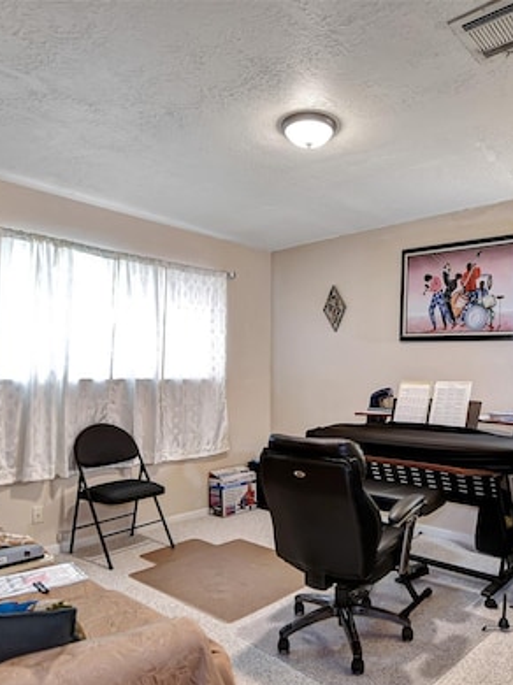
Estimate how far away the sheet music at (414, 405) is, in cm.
382.2
